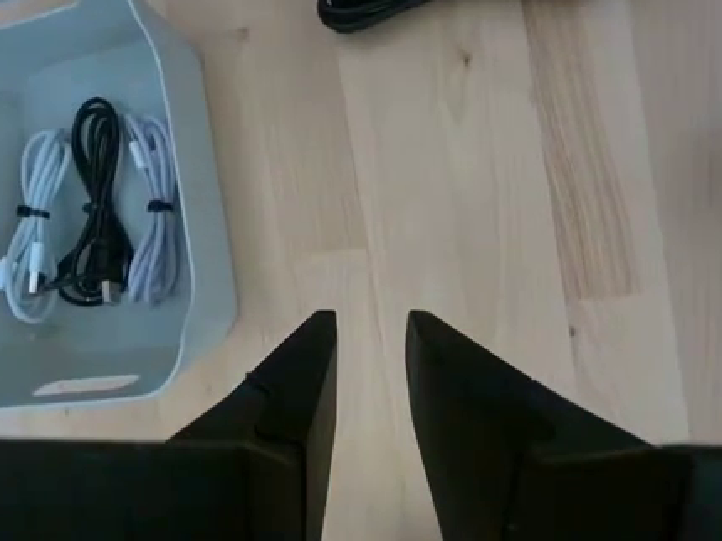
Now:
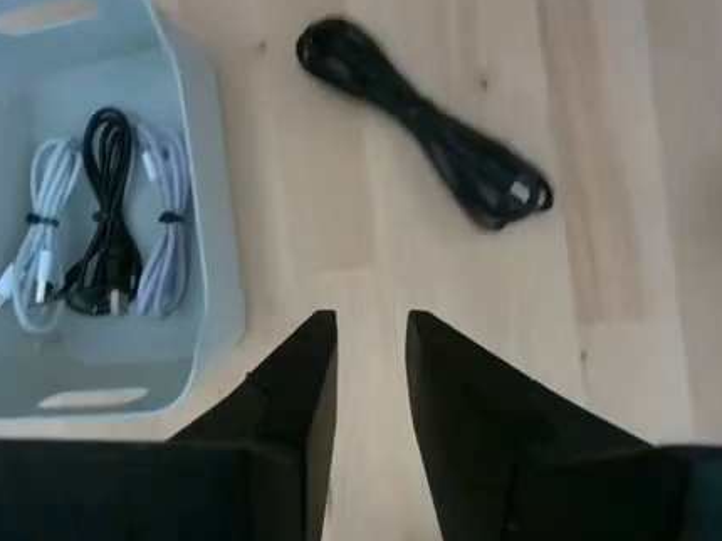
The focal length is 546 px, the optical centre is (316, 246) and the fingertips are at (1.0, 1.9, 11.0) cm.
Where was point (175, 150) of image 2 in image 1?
[161, 138]
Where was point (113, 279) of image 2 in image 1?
[104, 269]
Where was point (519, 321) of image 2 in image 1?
[509, 300]
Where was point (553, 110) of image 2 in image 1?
[535, 79]
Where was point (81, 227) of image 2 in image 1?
[72, 218]
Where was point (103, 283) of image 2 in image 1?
[95, 272]
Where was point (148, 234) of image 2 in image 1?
[137, 223]
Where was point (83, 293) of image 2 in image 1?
[75, 283]
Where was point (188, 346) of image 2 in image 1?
[177, 332]
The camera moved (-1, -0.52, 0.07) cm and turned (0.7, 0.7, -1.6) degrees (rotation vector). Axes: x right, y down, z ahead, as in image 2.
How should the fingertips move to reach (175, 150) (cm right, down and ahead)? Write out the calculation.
Match in image 1: (161, 138)
Lens distortion: small
Without the rotation = (161, 138) rotated by (-0.7, -0.7, 1.6) degrees = (157, 140)
Shift in x = 157 - 175 = -18 px
Pixels from centre = 157 - 316 = -159 px
Depth = (focal length * move right - pixels from centre * move ahead) / shift = (546 * (-1) - (-159) * 0.07) / (-18) = (-546 - (-11.13)) / (-18) = -534.87 / (-18) = 29.7 cm
Right of the camera = (x - centre x) * depth / focal length = (175 - 316) * 29.7 / 546 = -7.7 cm
Down from the camera = (y - centre y) * depth / focal length = (150 - 246) * 29.7 / 546 = -5.2 cm
Offset = (right, down, depth) - fingertips = (-7.7, -5.2, 29.7) - (1.0, 1.9, 11.0) = (-8.7, -7.1, 18.7) cm
Between the fingers? no
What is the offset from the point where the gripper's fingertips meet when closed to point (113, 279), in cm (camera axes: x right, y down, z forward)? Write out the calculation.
Match in image 1: (104, 269)
Lens distortion: small
Without the rotation = (104, 269) rotated by (-0.7, -0.7, 1.6) degrees = (96, 270)
Shift in x = 96 - 113 = -17 px
Pixels from centre = 96 - 316 = -220 px
Depth = (focal length * move right - pixels from centre * move ahead) / shift = (546 * (-1) - (-220) * 0.07) / (-17) = (-546 - (-15.4)) / (-17) = -530.6 / (-17) = 31.2 cm
Right of the camera = (x - centre x) * depth / focal length = (113 - 316) * 31.2 / 546 = -11.6 cm
Down from the camera = (y - centre y) * depth / focal length = (279 - 246) * 31.2 / 546 = 1.9 cm
Offset = (right, down, depth) - fingertips = (-11.6, 1.9, 31.2) - (1.0, 1.9, 11.0) = (-12.6, 0.0, 20.2) cm
Between the fingers? no
